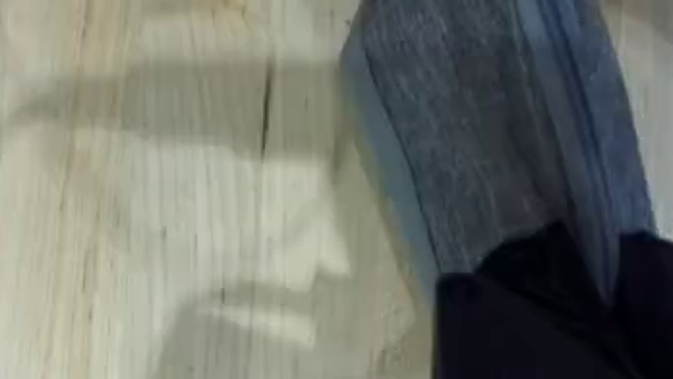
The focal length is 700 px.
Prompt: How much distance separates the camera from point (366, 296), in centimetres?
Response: ~26.8 centimetres.

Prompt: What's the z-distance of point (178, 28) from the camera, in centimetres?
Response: ~26.7 centimetres.

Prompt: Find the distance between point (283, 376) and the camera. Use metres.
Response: ~0.268 metres.

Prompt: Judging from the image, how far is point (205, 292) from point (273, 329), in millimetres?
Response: ~28 millimetres.

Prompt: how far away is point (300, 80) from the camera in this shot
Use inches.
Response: ~10.5 inches.

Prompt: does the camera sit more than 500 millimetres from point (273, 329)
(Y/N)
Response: N.

